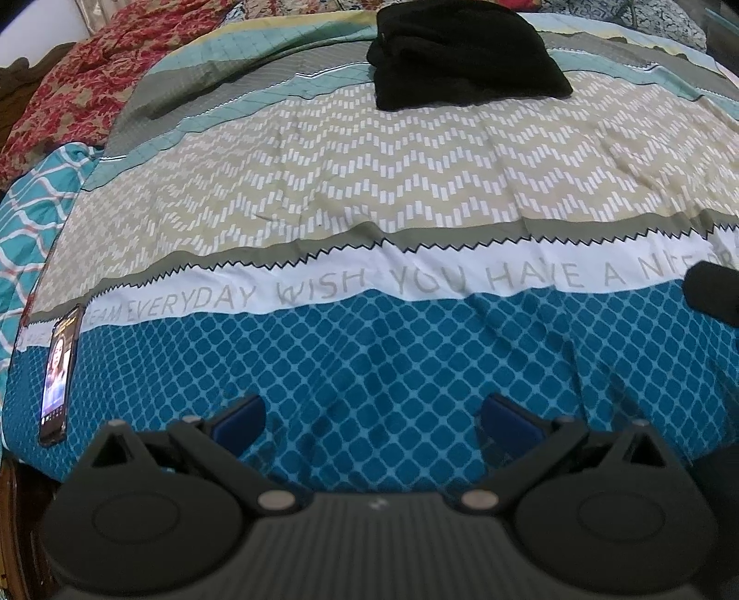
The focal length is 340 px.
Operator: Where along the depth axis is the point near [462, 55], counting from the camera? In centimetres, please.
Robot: Around 26.7 cm.
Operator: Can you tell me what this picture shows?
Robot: A robot-style gripper is held over a bed with a blue, white and beige patterned sheet, on which a folded black cloth and a phone are lying.
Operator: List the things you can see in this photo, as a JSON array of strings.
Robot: ["bed with a patterned sheet", "folded black cloth", "smartphone", "red floral fabric", "teal and white patterned fabric", "black gripper"]
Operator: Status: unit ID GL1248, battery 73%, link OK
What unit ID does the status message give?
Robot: GL1248
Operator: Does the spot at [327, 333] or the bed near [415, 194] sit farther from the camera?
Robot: Probably the bed near [415, 194].
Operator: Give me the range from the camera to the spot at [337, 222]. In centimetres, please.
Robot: It's 23.7 cm away.
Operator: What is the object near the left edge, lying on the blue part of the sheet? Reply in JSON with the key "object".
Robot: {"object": "smartphone"}
